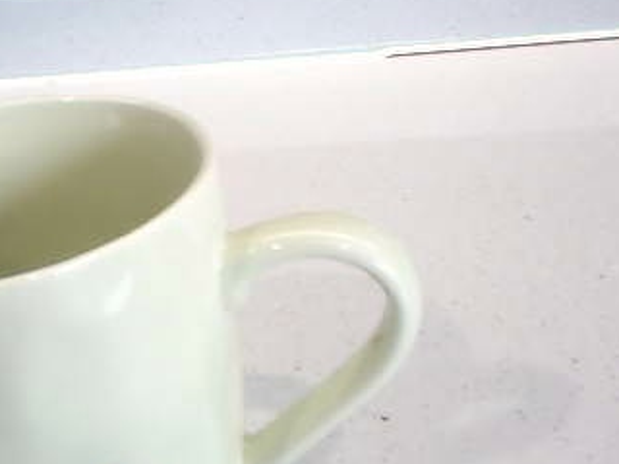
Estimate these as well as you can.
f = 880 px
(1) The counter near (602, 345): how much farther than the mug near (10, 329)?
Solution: 12.4 centimeters.
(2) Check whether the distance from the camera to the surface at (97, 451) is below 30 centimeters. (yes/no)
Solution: Yes.
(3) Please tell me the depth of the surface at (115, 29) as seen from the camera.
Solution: 48.6 centimeters.
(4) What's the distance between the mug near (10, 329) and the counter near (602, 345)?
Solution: 18.0 centimeters.
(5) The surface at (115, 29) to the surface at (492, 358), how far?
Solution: 31.7 centimeters.
